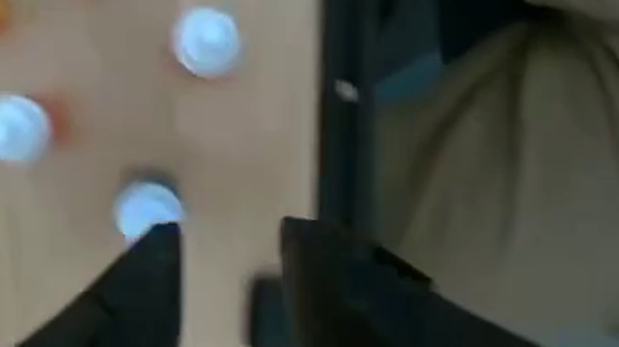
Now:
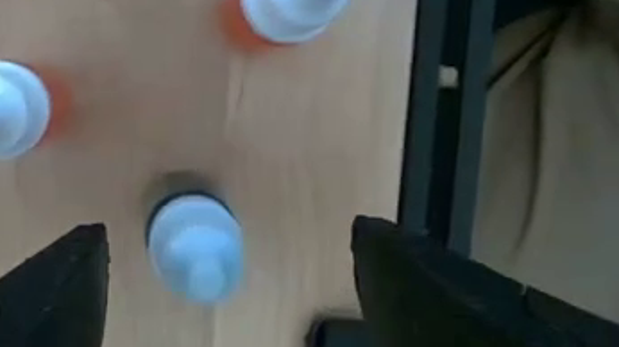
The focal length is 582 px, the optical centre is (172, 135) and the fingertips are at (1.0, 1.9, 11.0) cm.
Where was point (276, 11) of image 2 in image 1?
[197, 58]
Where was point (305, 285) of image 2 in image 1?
[246, 251]
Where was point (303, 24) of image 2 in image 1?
[216, 66]
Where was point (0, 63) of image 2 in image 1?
[15, 98]
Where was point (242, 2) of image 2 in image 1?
[174, 52]
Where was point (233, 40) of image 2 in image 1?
[177, 74]
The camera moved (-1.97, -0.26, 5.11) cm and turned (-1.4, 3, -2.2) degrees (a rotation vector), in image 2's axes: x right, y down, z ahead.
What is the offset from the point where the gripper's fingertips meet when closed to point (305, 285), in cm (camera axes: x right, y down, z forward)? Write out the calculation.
Same point in image 1: (246, 251)
Lens distortion: small
Without the rotation = (246, 251) rotated by (1.4, -3, 2.2) degrees = (211, 238)
Parallax in x = 211 − 305 = -94 px
Pixels from centre = 211 − 172 = 39 px
Depth = (focal length × move right − pixels from centre × move ahead) / parallax = (582 × (-1.97) − 39 × 5.11) / (-94) = (-1146.54 − 199.29) / (-94) = -1345.83 / (-94) = 14.3 cm
Right of the camera = (x − centre x) × depth / focal length = (305 − 172) × 14.3 / 582 = 3.3 cm
Down from the camera = (y − centre y) × depth / focal length = (285 − 135) × 14.3 / 582 = 3.7 cm
Offset = (right, down, depth) − fingertips = (3.3, 3.7, 14.3) − (1.0, 1.9, 11.0) = (2.3, 1.8, 3.3) cm
Is that point where the fingertips would close? no
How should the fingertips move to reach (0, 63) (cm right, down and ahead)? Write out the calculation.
Same point in image 1: (15, 98)
Lens distortion: small
Without the rotation = (15, 98) rotated by (1.4, -3, 2.2) degrees = (-17, 76)
Parallax in x = -17 − 0 = -17 px
Pixels from centre = -17 − 172 = -189 px
Depth = (focal length × move right − pixels from centre × move ahead) / parallax = (582 × (-1.97) − (-189) × 5.11) / (-17) = (-1146.54 − (-965.79)) / (-17) = -180.75 / (-17) = 10.6 cm
Right of the camera = (x − centre x) × depth / focal length = (0 − 172) × 10.6 / 582 = -3.1 cm
Down from the camera = (y − centre y) × depth / focal length = (63 − 135) × 10.6 / 582 = -1.3 cm
Offset = (right, down, depth) − fingertips = (-3.1, -1.3, 10.6) − (1.0, 1.9, 11.0) = (-4.1, -3.2, -0.4) cm
Is that point where the fingertips would close? no
